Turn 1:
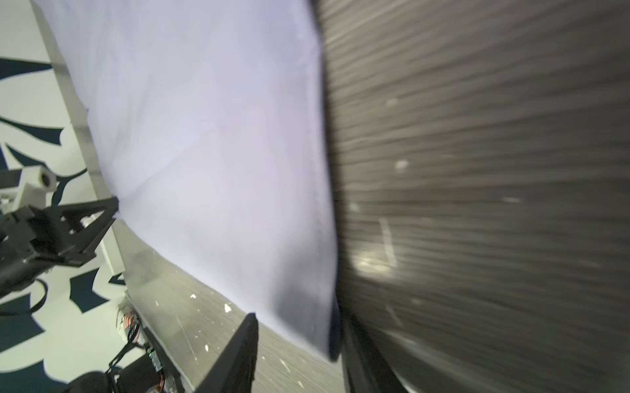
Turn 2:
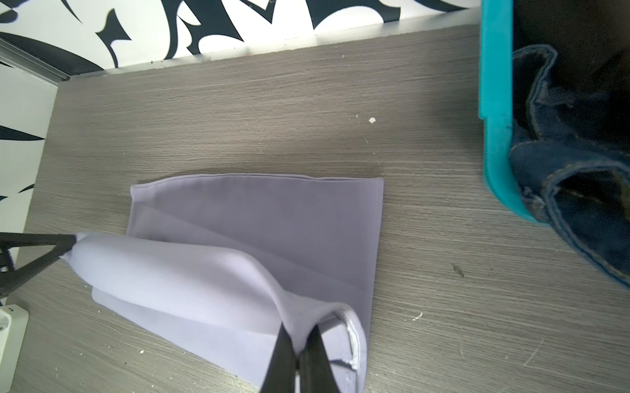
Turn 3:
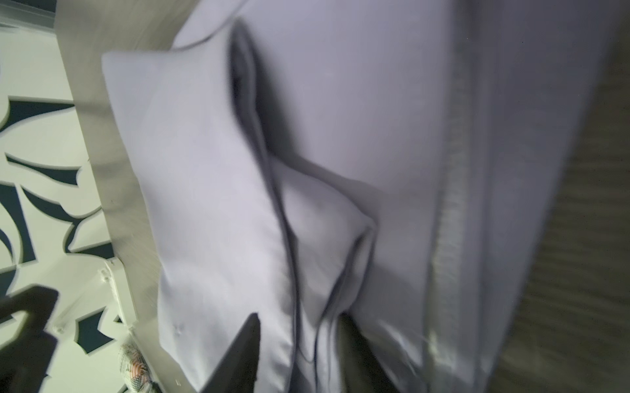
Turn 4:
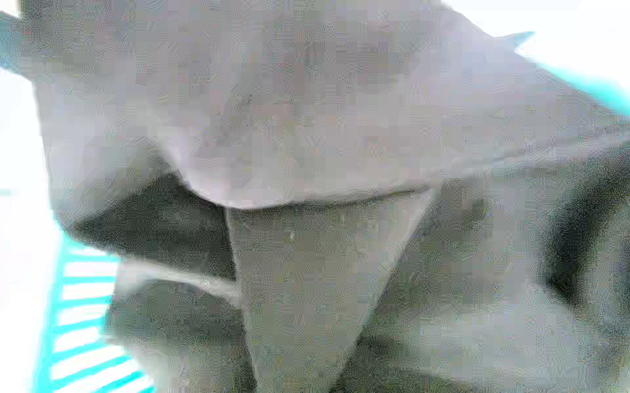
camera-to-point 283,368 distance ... 59mm.
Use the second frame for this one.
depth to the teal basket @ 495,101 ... 150mm.
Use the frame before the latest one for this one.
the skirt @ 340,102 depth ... 67mm.
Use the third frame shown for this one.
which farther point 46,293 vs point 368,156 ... Point 46,293.
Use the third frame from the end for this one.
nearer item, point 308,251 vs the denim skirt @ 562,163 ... The denim skirt @ 562,163.
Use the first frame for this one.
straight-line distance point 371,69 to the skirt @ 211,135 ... 67mm.
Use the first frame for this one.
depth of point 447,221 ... 62mm.
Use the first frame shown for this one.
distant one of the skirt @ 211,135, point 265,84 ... The skirt @ 211,135.
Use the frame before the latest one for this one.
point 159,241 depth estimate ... 167mm.
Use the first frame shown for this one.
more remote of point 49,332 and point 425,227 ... Point 49,332.
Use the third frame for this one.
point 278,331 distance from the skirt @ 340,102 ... 104mm.
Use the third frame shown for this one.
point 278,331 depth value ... 112mm.
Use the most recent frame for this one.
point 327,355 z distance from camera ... 61mm.
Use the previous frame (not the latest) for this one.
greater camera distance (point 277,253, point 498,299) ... Point 277,253.
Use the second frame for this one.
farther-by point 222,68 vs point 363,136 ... 103mm.
